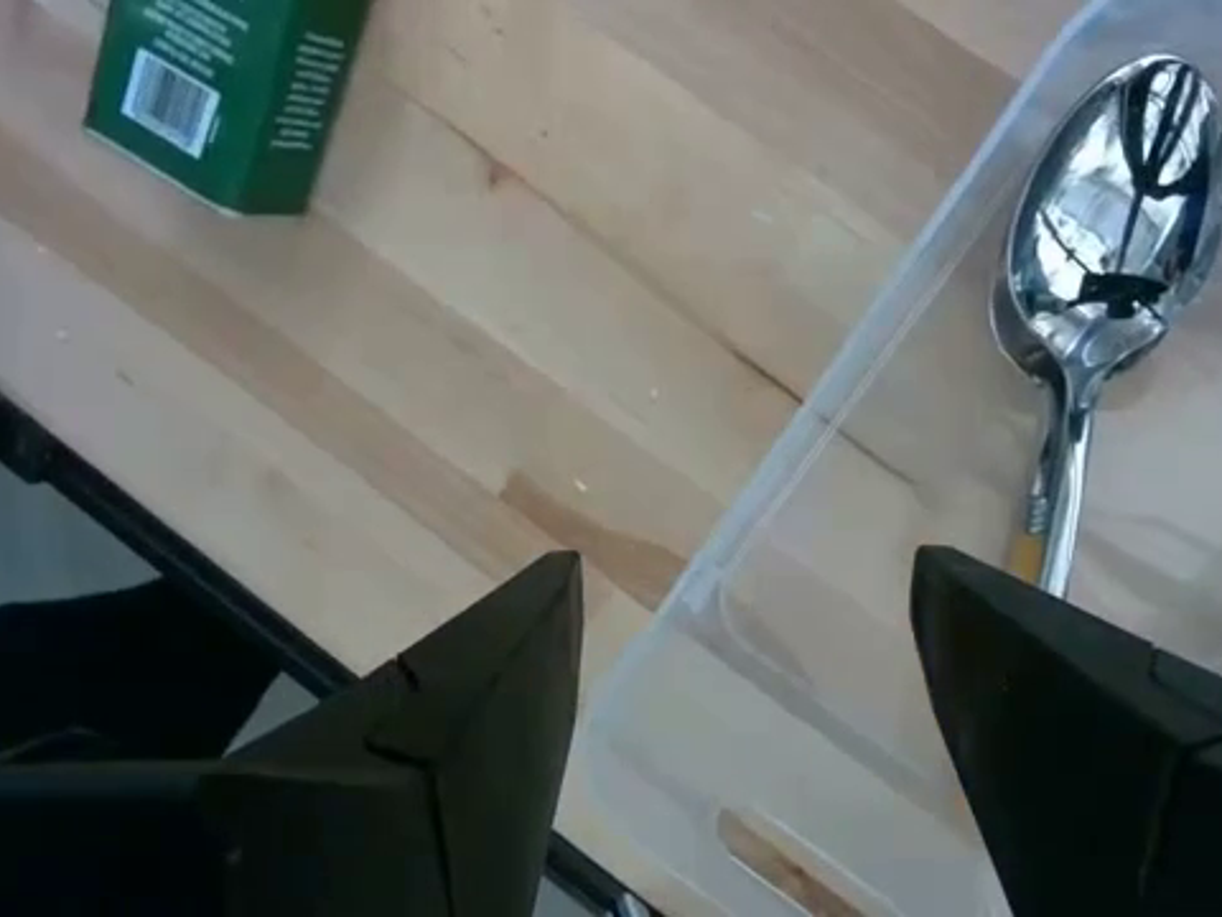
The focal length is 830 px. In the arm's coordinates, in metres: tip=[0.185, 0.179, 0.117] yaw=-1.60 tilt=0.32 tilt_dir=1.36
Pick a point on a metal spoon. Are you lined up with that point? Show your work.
Metal spoon: at (1098, 230)
Spot straight below the gripper: (874, 390)
Gap right in the picture ≈ 0.048 m
Gap up in the picture ≈ 0.043 m
Picture right, in the arm's axes = (cos(yaw), sin(yaw)) = (cos(-1.60), sin(-1.60)) = (-0.029, -1.000)
Picture up, in the arm's axes = (-sin(yaw), cos(yaw)) = (1.000, -0.029)
Move = gap right × picture right + gap up × picture up = 0.048 × (-0.029, -1.000) + 0.043 × (1.000, -0.029) = (0.042, -0.049) m
New position = tip + move = (0.185, 0.179) + (0.042, -0.049) = (0.227, 0.130) m
Distance to move = √(0.042² + (-0.049)²) = 0.065 m
Lined up (within 0.02 m)? 0.065 ≥ 0.02, so no
